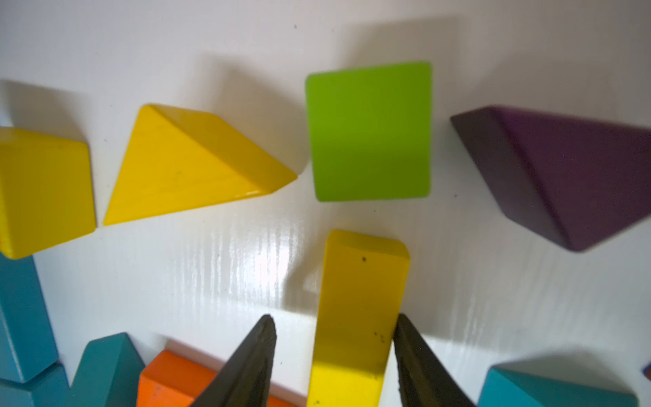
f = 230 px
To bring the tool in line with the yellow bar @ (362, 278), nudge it right.
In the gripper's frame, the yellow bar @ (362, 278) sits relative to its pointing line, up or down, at 1.1 in up.
